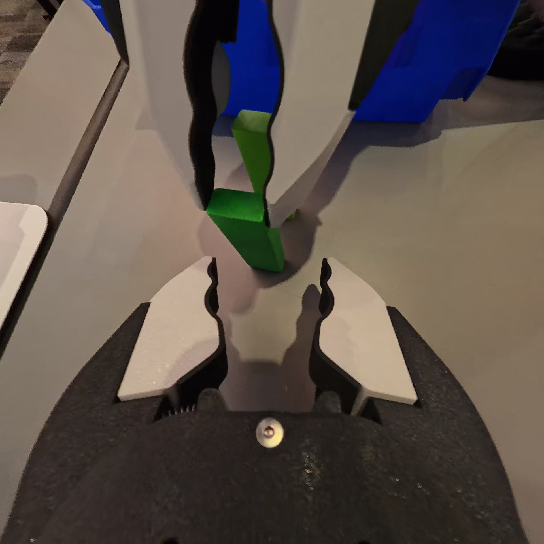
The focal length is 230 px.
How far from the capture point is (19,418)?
0.613ft

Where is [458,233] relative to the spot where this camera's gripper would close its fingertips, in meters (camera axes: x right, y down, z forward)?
(0.148, -0.022, 0.036)

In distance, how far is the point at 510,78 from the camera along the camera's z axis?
0.692 ft

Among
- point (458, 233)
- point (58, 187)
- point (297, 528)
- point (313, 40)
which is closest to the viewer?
point (297, 528)

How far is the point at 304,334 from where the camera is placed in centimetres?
17.6

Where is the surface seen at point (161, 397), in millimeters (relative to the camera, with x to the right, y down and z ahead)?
(-29, 33, 60)

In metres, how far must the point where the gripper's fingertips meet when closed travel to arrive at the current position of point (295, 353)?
0.077

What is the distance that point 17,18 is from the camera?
175.5 centimetres

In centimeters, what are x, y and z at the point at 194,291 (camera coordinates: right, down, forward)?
(-3.3, 0.8, 9.7)

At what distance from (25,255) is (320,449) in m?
0.316

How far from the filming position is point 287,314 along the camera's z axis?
18.1cm

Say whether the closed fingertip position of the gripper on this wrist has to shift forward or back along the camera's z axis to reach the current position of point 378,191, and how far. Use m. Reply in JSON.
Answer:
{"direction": "forward", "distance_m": 0.055}

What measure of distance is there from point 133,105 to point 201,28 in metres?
0.277

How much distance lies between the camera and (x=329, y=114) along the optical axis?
72 mm

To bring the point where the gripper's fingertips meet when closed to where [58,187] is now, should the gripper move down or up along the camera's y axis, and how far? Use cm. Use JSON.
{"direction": "up", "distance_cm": 8.5}

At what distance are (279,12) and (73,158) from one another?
0.310m

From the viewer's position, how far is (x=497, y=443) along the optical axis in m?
0.142

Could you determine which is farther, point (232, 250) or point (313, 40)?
point (232, 250)

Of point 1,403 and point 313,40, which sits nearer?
point 313,40

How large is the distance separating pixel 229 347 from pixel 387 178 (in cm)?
19.8

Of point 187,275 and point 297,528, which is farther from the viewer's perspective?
point 187,275

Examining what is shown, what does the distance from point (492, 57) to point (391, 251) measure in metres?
0.138

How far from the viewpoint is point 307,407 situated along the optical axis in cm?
16.2

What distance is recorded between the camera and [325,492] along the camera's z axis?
0.041 m

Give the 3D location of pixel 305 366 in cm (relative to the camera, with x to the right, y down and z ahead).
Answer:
(2.4, 7.0, 16.9)

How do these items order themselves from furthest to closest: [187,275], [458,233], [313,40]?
[458,233], [187,275], [313,40]

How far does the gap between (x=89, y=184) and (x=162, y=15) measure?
0.245 meters
